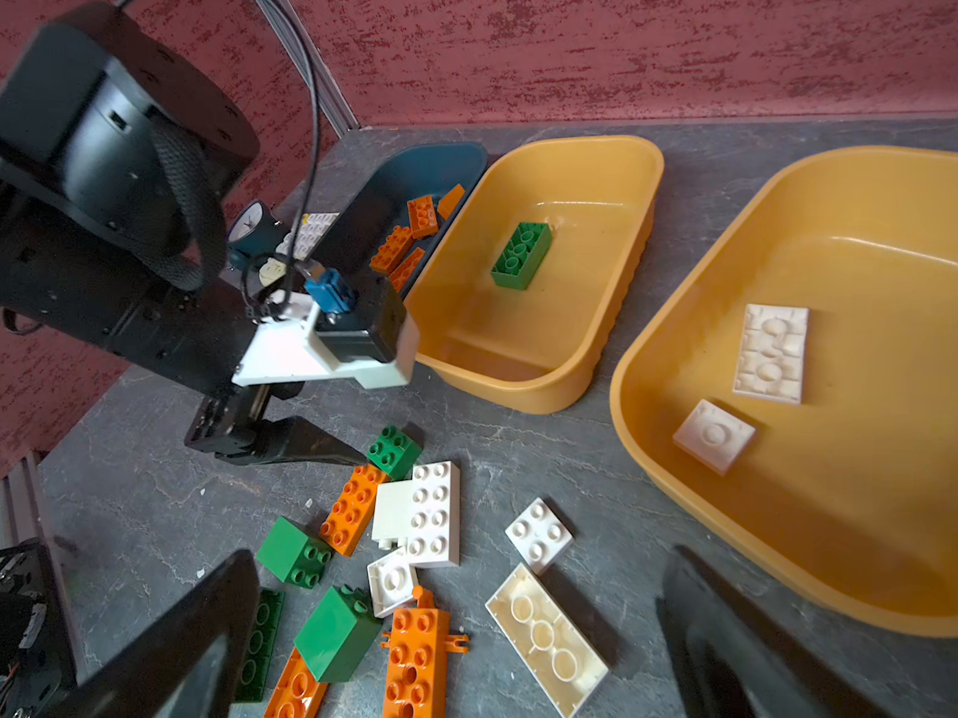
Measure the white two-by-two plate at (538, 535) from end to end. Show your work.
Real span: about 3.3 cm
Edge pixels: (520, 554), (557, 517)
Span in pixels = sqrt((557 - 520)^2 + (554 - 517)^2) = 52 px
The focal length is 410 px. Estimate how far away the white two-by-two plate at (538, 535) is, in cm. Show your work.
Depth = focal length * real span / span in pixels = 410 * 3.3 / 52 = 26.0 cm
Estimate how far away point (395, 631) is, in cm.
26.0
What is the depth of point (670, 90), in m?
0.449
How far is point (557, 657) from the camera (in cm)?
21.9
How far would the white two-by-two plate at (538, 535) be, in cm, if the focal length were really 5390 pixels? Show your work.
Depth = focal length * real span / span in pixels = 5390 * 3.3 / 52 = 342.1 cm
